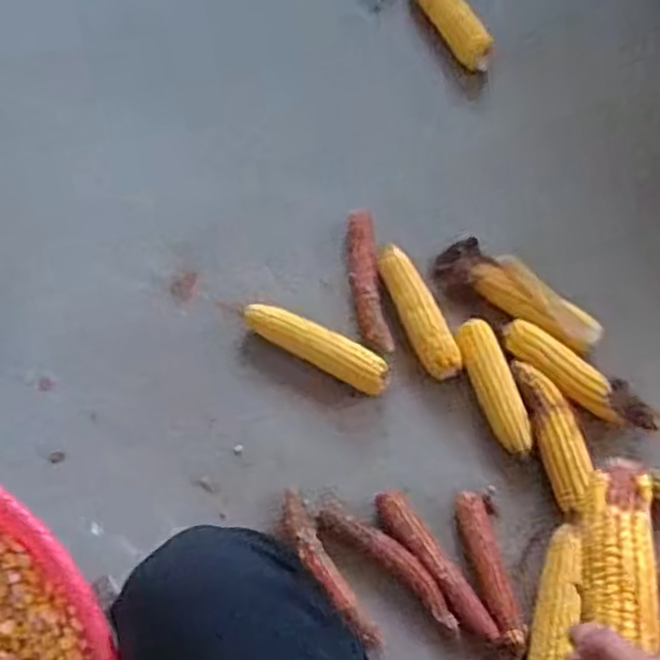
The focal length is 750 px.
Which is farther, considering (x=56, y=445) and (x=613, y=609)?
(x=56, y=445)

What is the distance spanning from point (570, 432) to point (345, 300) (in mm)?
350

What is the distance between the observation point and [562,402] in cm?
93.1

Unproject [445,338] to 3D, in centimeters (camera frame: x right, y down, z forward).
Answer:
(14.5, 1.8, 98.3)

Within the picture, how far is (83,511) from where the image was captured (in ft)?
2.971

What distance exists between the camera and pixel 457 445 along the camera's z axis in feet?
3.095

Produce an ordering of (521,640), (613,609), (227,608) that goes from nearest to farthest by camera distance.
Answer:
(227,608)
(613,609)
(521,640)

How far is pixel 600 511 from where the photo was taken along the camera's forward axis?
0.520m

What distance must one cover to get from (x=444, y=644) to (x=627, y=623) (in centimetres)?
40.3

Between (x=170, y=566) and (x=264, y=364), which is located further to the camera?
(x=264, y=364)

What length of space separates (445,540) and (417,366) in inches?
9.12

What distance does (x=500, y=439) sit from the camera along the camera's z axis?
0.946 m

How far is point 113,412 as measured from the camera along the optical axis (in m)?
0.959

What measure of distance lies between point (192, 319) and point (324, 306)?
0.599 ft

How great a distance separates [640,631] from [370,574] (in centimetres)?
43.7

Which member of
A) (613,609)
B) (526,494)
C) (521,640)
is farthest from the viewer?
(526,494)

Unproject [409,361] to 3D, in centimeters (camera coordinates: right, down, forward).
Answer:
(10.1, 4.8, 98.8)

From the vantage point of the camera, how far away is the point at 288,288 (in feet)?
3.565

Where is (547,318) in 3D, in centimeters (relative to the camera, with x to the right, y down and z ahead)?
(27.4, -0.6, 98.8)

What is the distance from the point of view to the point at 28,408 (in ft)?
3.164

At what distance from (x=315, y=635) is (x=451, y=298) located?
69.1 centimetres

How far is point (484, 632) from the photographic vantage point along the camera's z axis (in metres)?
0.823

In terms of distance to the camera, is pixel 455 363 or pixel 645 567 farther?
pixel 455 363
